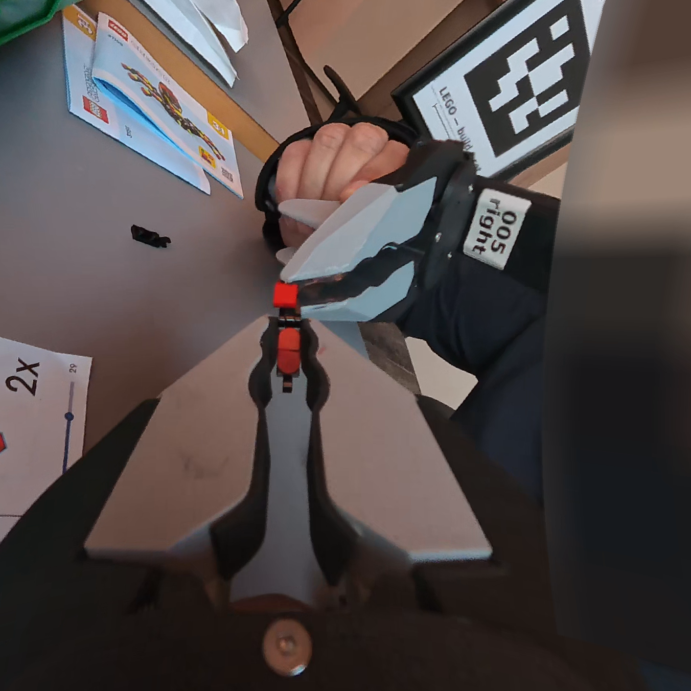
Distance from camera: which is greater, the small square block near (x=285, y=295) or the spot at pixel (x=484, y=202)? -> The spot at pixel (x=484, y=202).
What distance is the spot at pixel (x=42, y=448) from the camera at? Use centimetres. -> About 12.5 cm.
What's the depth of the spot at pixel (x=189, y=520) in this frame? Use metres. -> About 0.065 m.
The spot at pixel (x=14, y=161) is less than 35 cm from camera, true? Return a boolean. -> True
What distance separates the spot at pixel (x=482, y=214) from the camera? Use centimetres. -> About 26.0 cm.
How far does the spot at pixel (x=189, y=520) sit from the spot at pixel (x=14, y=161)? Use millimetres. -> About 204 mm.
